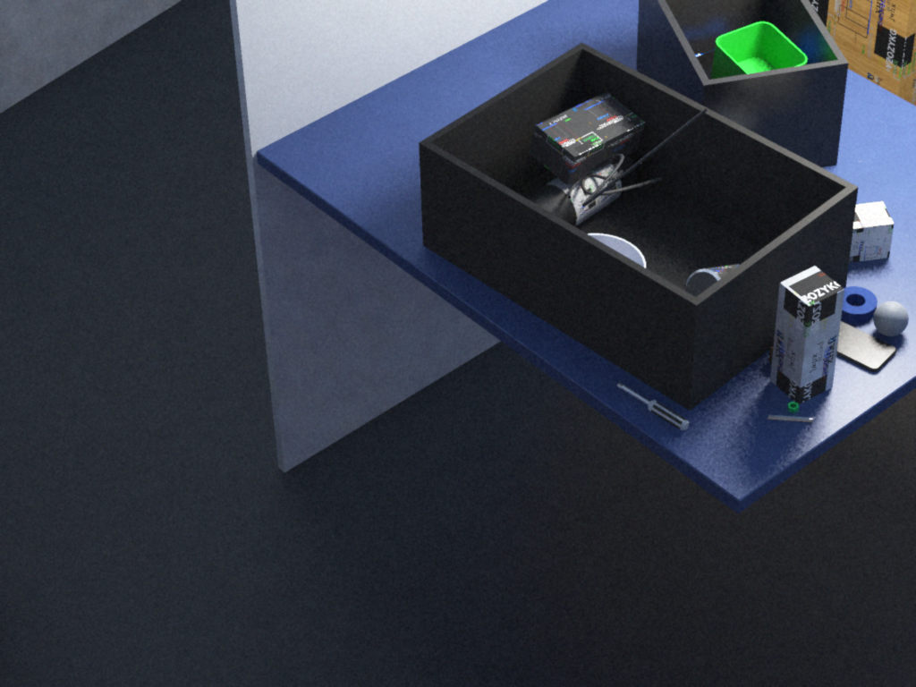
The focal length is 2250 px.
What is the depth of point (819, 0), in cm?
527.7
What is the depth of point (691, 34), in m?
4.205
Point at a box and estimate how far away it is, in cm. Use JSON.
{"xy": [586, 137], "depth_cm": 380.8}
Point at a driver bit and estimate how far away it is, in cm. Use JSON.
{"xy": [790, 419], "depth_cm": 351.5}
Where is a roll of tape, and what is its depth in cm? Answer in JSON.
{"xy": [861, 299], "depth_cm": 371.6}
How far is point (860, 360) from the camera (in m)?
3.609
